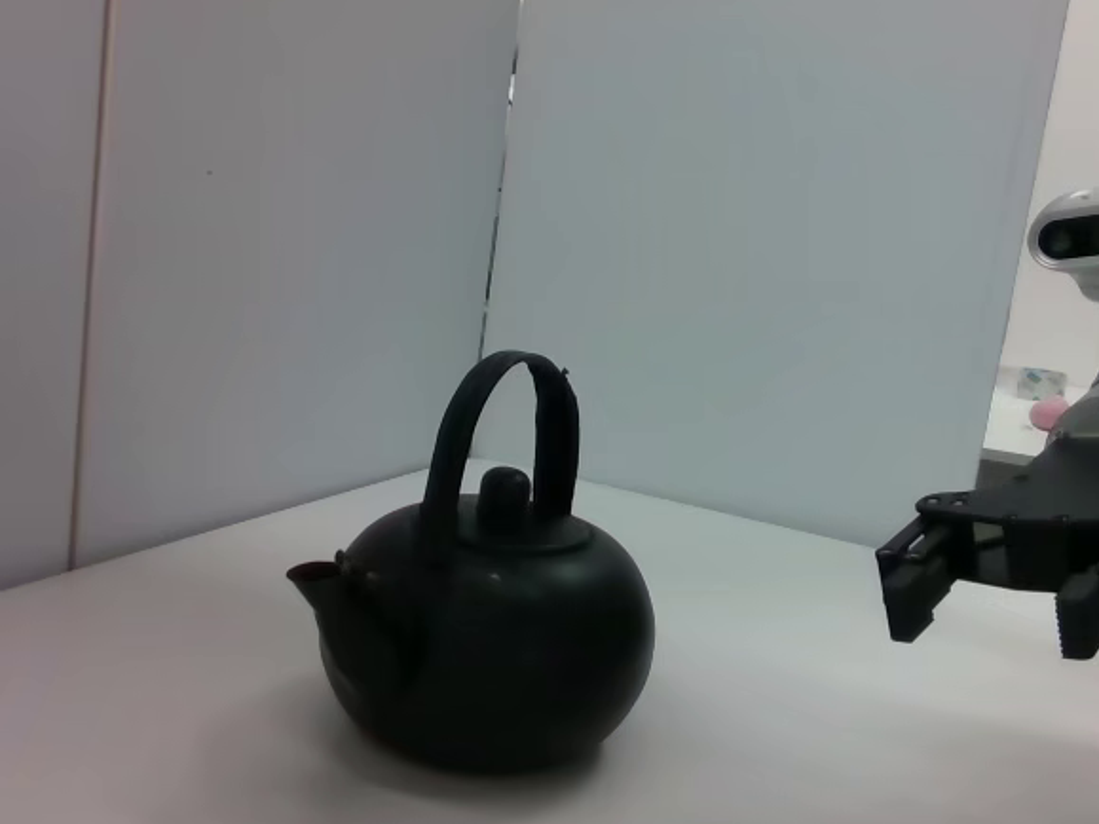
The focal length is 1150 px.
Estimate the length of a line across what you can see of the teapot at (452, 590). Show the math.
Actual span: about 12.0 cm
Opposite edges: (319, 640), (604, 534)
Span in pixels = sqrt((604 - 319)^2 + (640 - 534)^2) = 304 px
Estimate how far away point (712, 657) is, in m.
0.59
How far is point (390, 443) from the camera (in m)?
0.86
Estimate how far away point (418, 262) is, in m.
0.84
